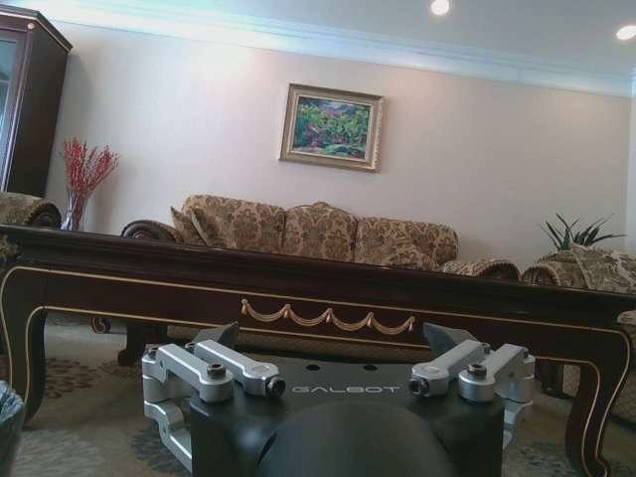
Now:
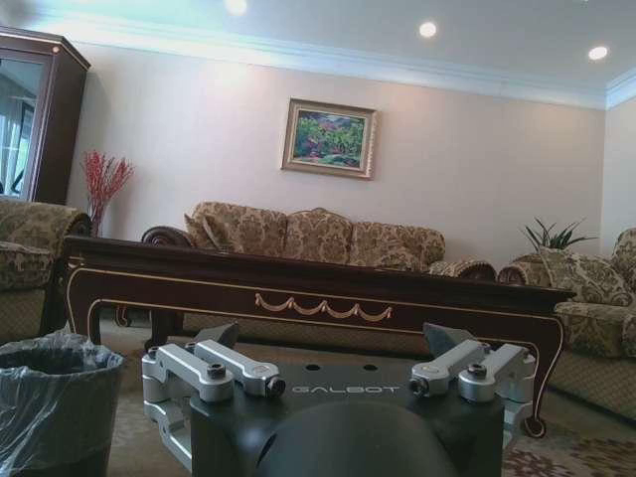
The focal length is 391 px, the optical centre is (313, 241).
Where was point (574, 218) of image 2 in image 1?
[601, 213]
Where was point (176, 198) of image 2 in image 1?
[164, 191]
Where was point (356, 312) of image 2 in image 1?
[369, 323]
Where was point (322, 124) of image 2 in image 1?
[324, 112]
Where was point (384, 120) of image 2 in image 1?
[391, 108]
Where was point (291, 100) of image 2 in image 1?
[290, 86]
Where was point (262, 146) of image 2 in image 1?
[259, 135]
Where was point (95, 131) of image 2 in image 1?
[78, 118]
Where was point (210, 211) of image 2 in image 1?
[200, 204]
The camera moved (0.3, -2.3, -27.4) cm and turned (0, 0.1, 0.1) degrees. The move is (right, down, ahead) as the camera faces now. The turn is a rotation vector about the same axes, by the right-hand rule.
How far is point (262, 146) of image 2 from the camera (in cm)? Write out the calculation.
Same point in image 1: (259, 135)
Lens distortion: small
Corrected for the turn = (259, 135) rotated by (0, -0.1, -0.1) degrees = (258, 135)
Shift in y = 135 − 146 = -11 px
Pixels from centre = 135 − 241 = -106 px
Depth = (focal length × move down − pixels from centre × move ahead) / shift = (391 × (-2.3) − (-106) × (-27.4)) / (-11) = (-899.3 − 2904.4) / (-11) = -3803.7 / (-11) = 345.8 cm
